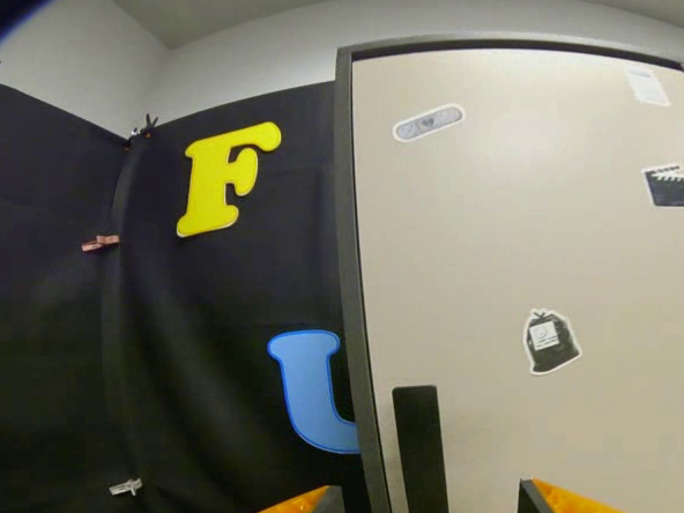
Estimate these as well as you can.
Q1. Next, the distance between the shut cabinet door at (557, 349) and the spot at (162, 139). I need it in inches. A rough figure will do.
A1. approx 43 in

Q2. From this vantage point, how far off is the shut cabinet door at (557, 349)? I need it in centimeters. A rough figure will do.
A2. The shut cabinet door at (557, 349) sits about 22 cm away.

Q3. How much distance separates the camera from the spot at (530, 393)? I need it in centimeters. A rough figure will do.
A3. About 22 cm.

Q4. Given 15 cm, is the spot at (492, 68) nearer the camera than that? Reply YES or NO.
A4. NO

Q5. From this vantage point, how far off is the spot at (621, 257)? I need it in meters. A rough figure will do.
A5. 0.22 m or so.

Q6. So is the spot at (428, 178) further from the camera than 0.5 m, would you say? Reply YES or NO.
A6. NO

